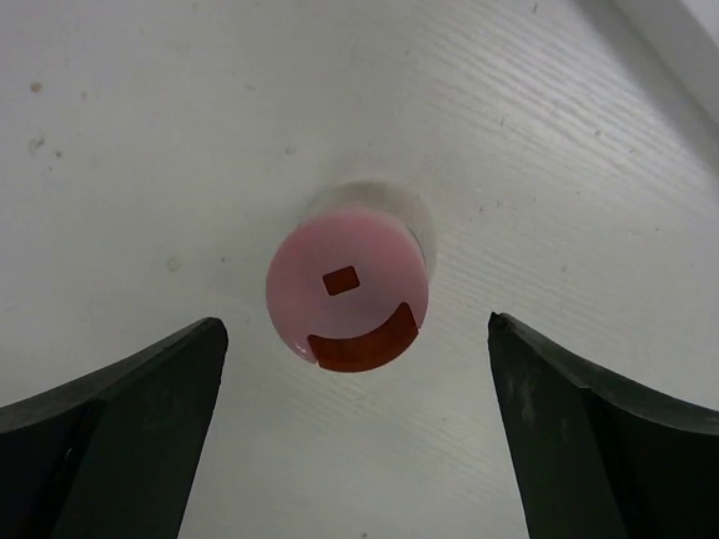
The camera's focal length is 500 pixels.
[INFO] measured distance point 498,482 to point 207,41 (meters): 0.261
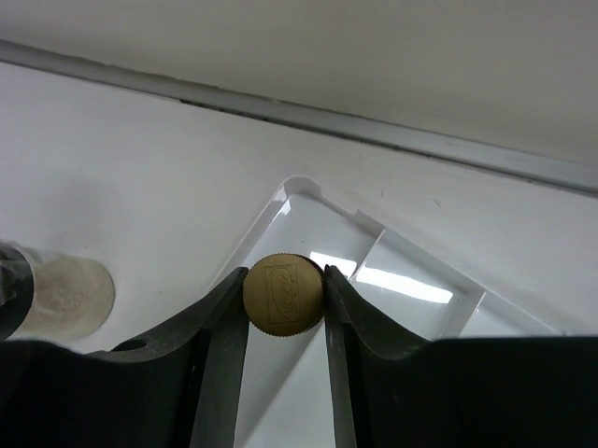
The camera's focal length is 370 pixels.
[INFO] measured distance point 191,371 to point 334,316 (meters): 0.044
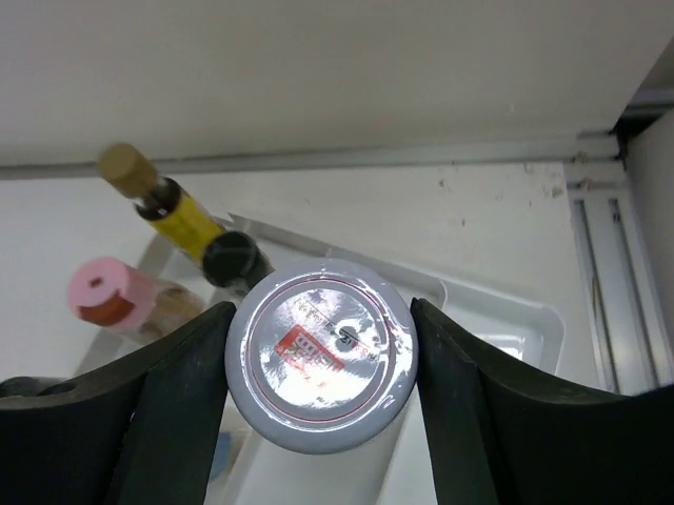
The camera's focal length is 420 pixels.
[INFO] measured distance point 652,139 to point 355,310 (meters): 0.396
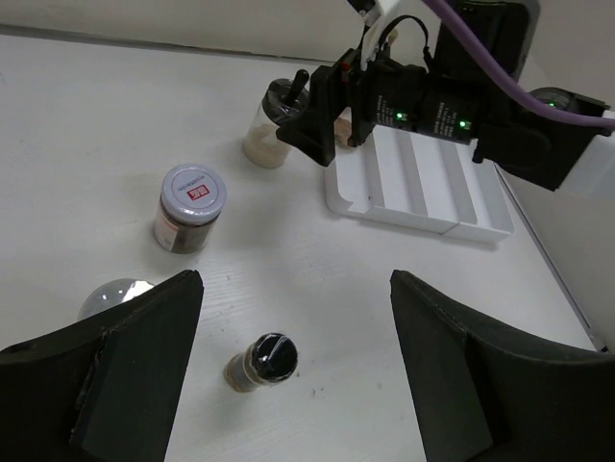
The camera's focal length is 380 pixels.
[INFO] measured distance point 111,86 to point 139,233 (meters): 0.214
